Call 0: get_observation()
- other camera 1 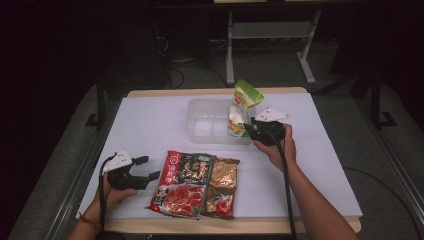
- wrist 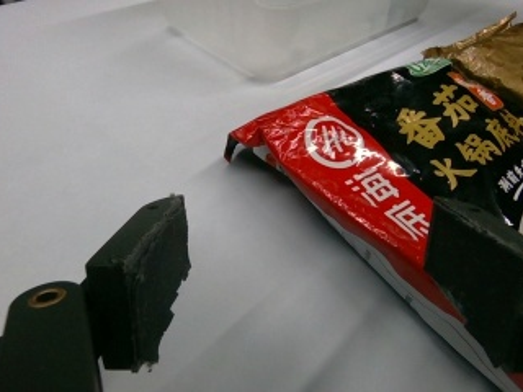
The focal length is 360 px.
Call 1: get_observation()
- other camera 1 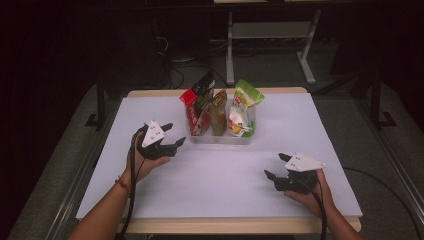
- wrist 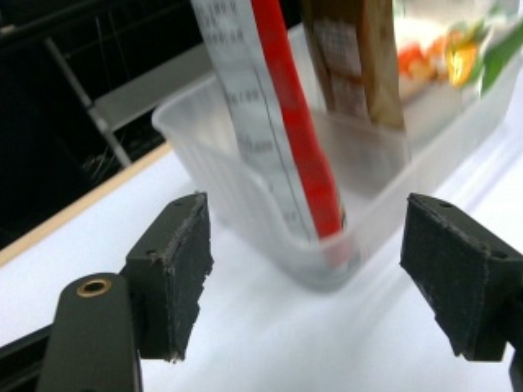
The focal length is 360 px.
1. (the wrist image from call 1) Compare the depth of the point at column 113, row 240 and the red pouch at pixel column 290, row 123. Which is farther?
point at column 113, row 240
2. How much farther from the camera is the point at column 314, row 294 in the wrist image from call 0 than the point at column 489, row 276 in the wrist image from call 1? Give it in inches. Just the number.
2.8
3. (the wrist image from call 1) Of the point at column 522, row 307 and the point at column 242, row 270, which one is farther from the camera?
point at column 242, row 270
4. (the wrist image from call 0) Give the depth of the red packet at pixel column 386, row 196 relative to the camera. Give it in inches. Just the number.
5.6
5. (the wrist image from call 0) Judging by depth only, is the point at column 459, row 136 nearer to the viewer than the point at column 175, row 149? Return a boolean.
True
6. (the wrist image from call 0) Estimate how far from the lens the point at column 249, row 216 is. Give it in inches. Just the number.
6.4
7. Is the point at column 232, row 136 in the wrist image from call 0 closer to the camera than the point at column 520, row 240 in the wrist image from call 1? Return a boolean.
True
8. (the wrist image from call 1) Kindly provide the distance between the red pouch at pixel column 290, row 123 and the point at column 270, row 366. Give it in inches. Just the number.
4.9
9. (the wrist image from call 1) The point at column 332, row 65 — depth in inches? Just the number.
7.9
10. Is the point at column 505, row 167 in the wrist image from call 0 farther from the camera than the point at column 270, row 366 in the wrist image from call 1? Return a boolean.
False
